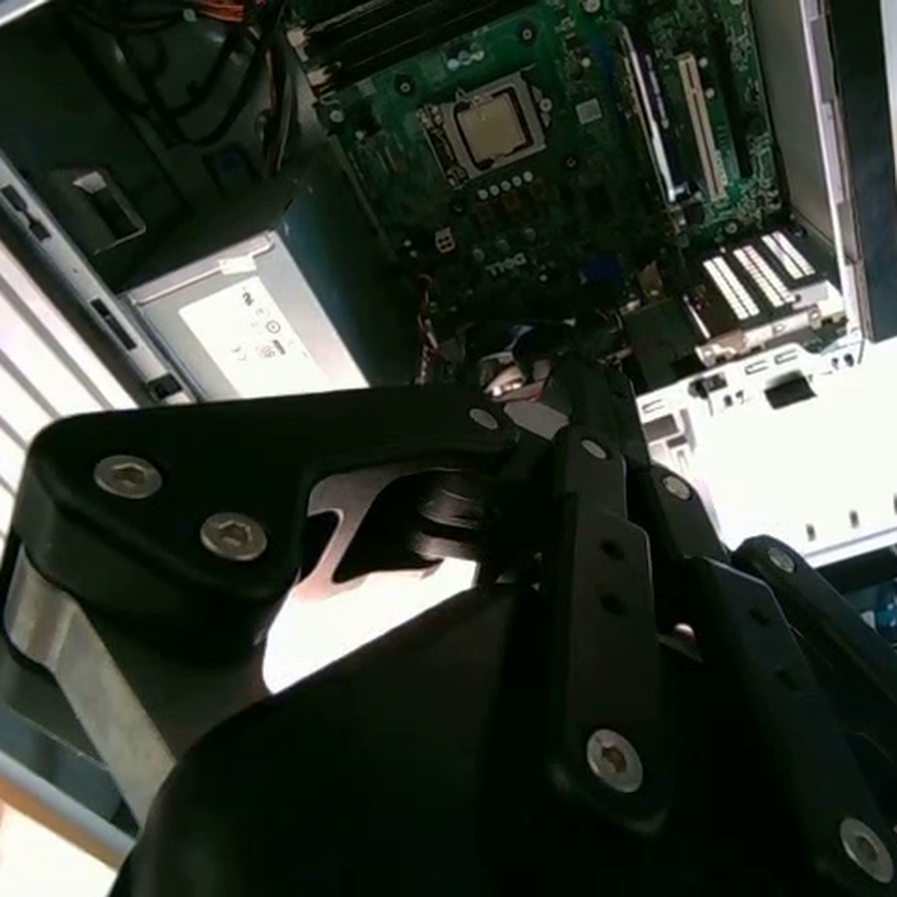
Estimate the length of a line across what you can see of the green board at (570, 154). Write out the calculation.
Actual size ≈ 25.0 cm
Edges: (363, 192), (766, 120)
Size in the image = √((766 − 363)² + (192 − 120)²) = 409 px
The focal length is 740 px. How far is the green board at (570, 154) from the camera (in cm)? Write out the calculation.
Depth = focal length × actual size / size in the image = 740 × 25.0 / 409 = 45.2 cm
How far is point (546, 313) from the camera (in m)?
0.508
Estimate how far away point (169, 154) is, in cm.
44.3
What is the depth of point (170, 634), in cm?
7.1
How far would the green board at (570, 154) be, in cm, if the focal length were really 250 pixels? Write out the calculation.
Depth = focal length × actual size / size in the image = 250 × 25.0 / 409 = 15.3 cm
